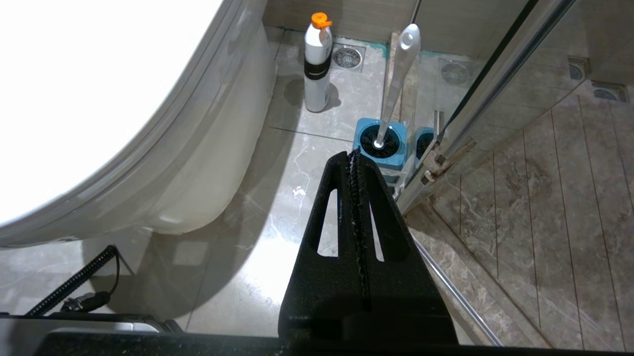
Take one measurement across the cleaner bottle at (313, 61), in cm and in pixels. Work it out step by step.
Real size ≈ 5.9 cm
Edges: (304, 61), (330, 62)
Size in the image = √((330 - 304)² + (62 - 61)²) = 26 px
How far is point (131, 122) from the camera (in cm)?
31.9
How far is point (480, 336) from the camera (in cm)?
59.9
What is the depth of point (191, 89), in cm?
38.3
